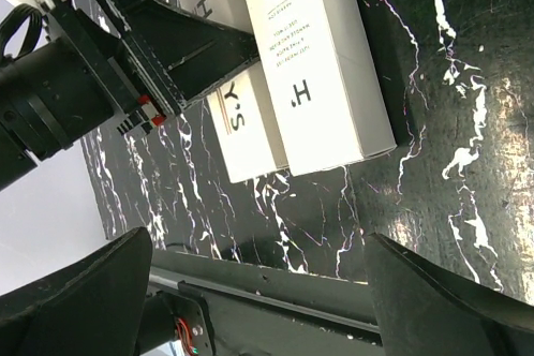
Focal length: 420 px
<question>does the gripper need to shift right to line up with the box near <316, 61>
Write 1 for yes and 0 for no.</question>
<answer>1</answer>
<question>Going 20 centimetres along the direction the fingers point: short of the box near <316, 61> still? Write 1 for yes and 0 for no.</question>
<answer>0</answer>
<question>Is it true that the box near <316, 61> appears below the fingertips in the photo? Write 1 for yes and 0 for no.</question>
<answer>0</answer>
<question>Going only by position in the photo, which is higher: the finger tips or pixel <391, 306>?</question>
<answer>the finger tips</answer>
